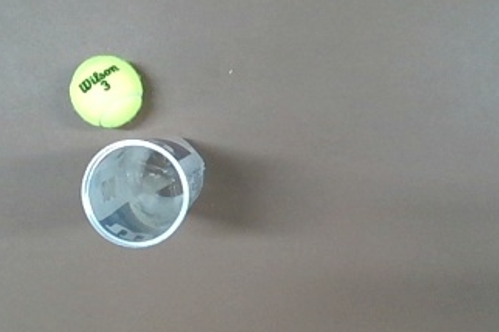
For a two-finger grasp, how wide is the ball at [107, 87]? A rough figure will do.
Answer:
Close to 3 inches.
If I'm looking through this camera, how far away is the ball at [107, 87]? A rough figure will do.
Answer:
Approximately 22 inches.
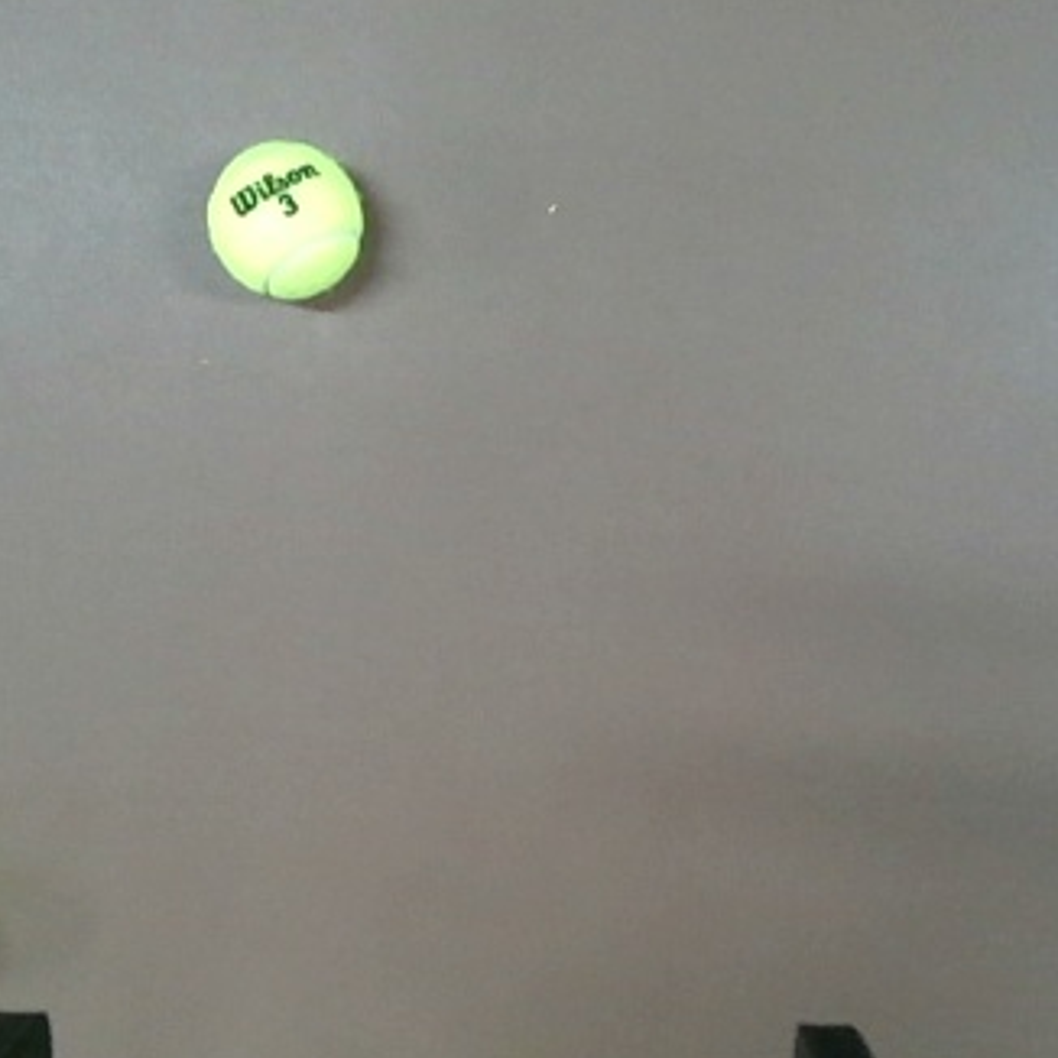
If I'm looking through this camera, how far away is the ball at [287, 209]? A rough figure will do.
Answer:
Approximately 21 inches.
